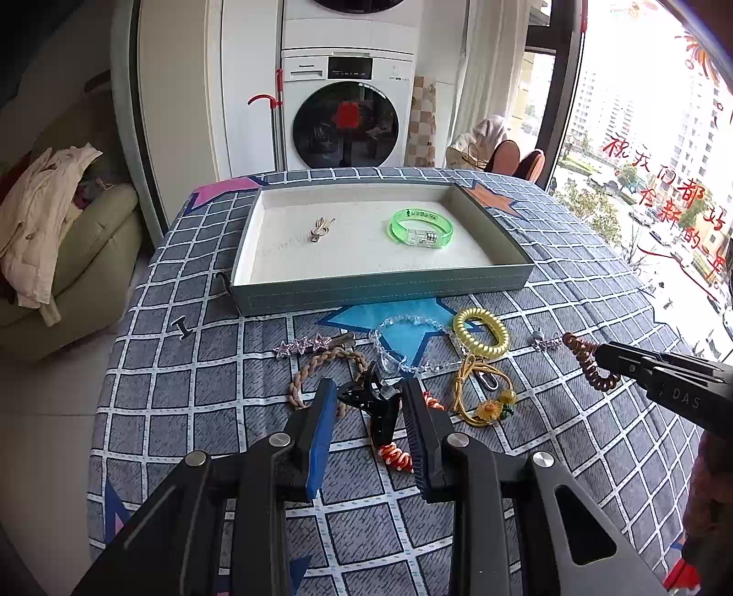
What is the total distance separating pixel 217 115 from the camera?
0.813 meters

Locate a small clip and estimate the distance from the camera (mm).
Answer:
(322, 228), 323 mm

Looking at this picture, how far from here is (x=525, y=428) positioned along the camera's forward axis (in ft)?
0.571

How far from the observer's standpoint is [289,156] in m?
1.128

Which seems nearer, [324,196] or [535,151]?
[324,196]

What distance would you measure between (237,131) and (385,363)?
1300 mm

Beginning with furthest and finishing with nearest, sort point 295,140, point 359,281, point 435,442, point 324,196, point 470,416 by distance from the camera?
point 295,140
point 324,196
point 359,281
point 470,416
point 435,442

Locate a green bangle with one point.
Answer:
[420,227]

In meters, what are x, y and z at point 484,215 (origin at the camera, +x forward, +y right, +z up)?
(0.336, 0.152, 0.130)

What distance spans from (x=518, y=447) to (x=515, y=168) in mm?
1000

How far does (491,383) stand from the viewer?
0.202 metres

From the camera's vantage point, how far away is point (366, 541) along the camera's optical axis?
0.123m

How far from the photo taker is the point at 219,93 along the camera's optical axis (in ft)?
2.609

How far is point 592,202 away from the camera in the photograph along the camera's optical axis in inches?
121.04

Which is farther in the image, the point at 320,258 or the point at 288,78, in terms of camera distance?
the point at 288,78

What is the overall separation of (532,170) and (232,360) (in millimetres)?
1122

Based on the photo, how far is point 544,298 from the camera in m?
0.273

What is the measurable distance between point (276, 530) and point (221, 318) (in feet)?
0.717

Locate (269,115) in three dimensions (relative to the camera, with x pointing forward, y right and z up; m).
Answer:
(0.969, -0.444, 0.875)

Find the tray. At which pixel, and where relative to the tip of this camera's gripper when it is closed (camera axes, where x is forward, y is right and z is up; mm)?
(380,287), offset (105, 10, 57)
